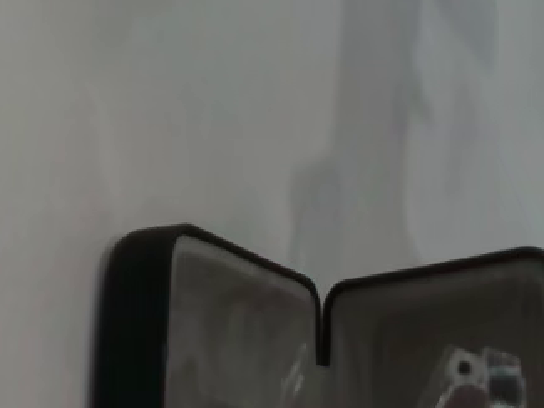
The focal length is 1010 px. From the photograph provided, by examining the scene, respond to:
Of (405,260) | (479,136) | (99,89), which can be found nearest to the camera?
(99,89)

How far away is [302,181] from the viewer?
0.293m

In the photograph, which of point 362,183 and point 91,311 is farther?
point 362,183

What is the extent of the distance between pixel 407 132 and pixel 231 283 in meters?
0.162

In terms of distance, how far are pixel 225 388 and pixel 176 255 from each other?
33 mm

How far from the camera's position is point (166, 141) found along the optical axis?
232 mm

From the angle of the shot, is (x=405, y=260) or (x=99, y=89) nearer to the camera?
(x=99, y=89)

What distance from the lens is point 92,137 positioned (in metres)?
0.207

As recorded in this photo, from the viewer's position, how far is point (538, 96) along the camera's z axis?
0.537m

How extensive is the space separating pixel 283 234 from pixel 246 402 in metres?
0.065

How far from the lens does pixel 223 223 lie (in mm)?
252

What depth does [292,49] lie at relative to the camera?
0.294m

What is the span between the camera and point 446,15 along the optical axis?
42.0 cm

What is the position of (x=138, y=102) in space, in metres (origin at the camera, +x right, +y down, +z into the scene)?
(-0.030, -0.022, 0.223)

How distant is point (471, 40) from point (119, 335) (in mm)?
287

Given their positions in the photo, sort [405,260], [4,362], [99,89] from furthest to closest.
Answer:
[405,260], [99,89], [4,362]

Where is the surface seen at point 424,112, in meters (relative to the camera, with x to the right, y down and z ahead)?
(0.057, -0.034, 0.389)

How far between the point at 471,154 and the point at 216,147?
206mm

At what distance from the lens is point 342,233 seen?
0.315 m

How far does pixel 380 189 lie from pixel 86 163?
160 mm

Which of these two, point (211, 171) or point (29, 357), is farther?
point (211, 171)

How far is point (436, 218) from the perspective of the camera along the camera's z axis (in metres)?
0.390

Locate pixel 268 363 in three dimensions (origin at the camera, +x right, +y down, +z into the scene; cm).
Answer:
(-0.1, 3.7, 23.6)
